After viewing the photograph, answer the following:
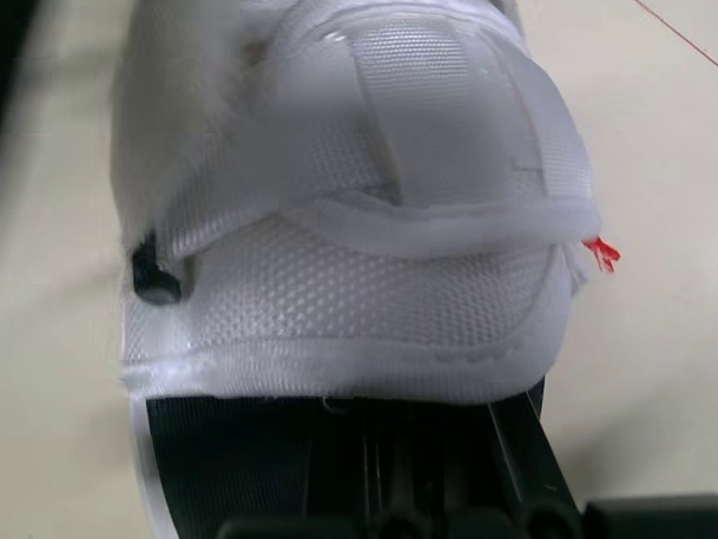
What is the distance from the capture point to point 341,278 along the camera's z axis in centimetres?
6.5

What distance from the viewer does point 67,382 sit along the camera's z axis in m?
0.112

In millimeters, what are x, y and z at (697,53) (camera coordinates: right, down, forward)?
(160, -102, 216)

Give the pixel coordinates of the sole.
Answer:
(219, 454)

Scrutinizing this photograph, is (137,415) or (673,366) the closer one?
(137,415)

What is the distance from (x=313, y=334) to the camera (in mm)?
63

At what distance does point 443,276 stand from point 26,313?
11.0 centimetres

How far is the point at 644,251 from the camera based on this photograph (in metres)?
0.156

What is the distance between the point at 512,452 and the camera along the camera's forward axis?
6.4 centimetres

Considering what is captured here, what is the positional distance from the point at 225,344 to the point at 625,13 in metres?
0.251

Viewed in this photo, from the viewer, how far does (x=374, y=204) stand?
66 millimetres

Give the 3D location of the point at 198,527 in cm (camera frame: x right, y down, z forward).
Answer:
(-3.1, 5.0, 8.8)

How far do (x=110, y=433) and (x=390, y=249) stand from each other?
9.0cm

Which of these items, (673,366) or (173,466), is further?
(673,366)

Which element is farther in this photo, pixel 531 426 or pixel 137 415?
pixel 137 415

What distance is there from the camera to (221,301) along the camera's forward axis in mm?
70

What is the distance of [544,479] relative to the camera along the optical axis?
6.5cm
